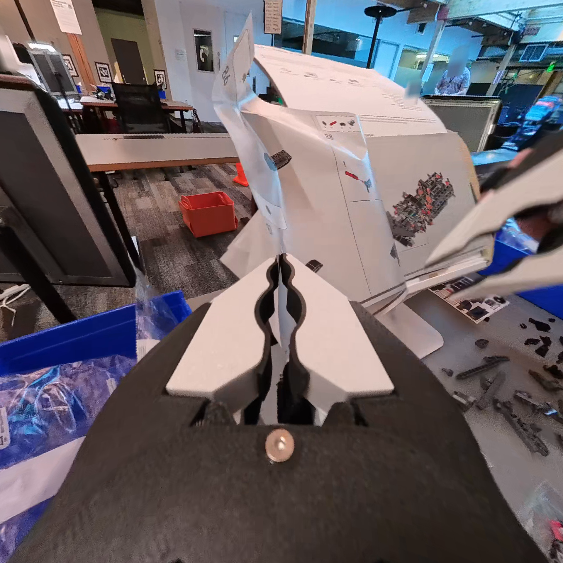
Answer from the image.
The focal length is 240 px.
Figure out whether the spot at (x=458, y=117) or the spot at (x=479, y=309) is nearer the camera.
The spot at (x=479, y=309)

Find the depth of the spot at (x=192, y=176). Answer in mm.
3348 mm

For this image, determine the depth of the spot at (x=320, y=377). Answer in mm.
67 mm

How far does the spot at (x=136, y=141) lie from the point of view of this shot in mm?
1524 mm

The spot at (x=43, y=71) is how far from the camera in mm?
2104 mm

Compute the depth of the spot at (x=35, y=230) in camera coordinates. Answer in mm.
376 mm

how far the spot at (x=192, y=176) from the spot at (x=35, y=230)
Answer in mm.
3402 mm

